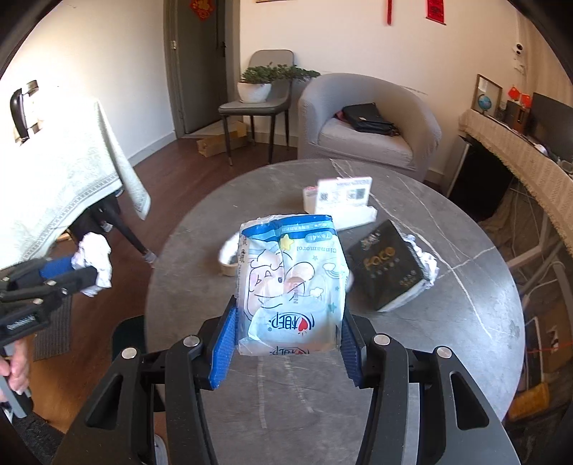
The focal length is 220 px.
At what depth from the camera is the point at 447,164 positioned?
126.4 centimetres

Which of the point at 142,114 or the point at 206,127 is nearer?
the point at 142,114

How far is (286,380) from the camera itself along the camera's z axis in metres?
0.143

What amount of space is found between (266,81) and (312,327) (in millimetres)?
1390

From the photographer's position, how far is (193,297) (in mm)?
191

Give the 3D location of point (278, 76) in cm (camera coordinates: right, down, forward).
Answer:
(-4.9, -105.4, 111.6)

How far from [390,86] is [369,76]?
0.615 ft

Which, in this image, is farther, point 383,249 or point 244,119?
point 244,119

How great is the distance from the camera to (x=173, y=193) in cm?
125.5

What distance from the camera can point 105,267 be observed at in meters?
0.141

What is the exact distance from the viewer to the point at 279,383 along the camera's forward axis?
0.141 metres

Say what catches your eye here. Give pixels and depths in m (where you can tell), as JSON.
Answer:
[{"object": "black packet", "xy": [390, 266], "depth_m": 0.175}, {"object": "grey armchair", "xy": [369, 125], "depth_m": 1.014}, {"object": "white card box", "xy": [340, 204], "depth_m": 0.262}, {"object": "paper ball", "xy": [93, 263]}, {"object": "cloth-covered table", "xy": [61, 171]}]

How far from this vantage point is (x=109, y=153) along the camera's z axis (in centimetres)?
44.3

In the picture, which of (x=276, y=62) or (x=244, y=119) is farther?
(x=244, y=119)

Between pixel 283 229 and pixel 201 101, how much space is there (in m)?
2.705

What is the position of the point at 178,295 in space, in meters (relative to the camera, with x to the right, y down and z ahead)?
(-0.104, 0.053, 0.191)

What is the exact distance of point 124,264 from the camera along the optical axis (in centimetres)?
85.3

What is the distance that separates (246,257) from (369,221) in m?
0.202
